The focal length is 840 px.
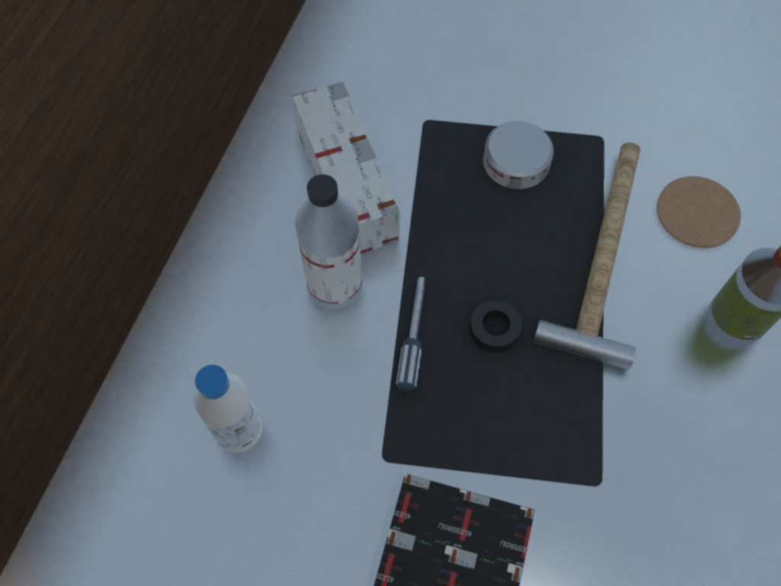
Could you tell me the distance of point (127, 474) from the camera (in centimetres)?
89.6

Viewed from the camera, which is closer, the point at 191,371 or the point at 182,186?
the point at 191,371

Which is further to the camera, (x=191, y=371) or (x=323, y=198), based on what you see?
(x=191, y=371)

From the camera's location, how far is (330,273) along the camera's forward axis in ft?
2.960

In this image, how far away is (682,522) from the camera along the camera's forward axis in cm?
87.4

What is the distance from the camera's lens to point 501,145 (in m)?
1.044

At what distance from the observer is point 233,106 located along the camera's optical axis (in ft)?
4.825

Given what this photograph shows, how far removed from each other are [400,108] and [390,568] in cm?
59.0

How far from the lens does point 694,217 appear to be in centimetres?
103.4

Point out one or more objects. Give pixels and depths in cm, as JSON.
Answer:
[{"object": "can", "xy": [518, 155], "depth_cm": 103.8}]

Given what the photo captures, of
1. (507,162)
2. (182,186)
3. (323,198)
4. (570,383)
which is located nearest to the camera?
(323,198)

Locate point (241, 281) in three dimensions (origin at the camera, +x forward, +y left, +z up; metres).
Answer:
(0.999, 0.178, 0.013)

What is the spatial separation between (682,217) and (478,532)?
0.470 meters

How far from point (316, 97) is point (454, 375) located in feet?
1.251

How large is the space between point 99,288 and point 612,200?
2.353 feet

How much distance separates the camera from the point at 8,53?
2.831 ft

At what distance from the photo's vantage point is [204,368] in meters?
0.785

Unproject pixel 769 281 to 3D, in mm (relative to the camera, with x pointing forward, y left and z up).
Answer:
(860, -389, 11)
